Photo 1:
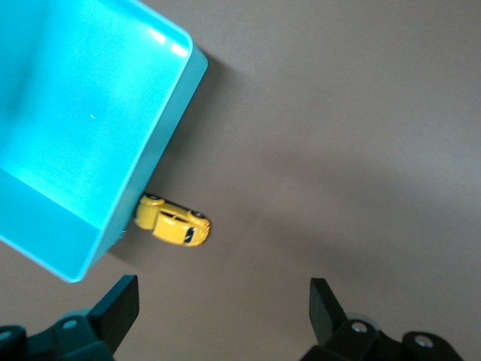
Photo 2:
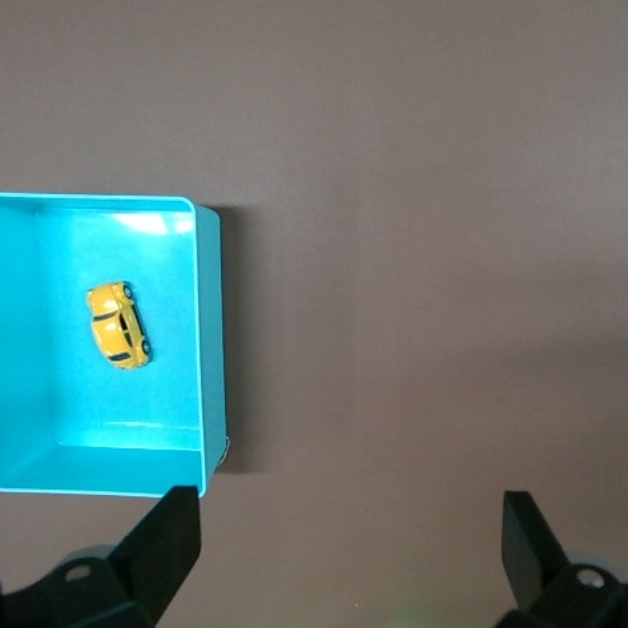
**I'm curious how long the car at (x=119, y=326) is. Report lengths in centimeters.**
10.3 centimeters

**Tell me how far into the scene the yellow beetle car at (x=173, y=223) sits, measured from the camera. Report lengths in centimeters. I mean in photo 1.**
39.6 centimeters

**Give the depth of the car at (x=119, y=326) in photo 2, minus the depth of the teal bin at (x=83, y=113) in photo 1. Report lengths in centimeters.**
18.7 centimeters

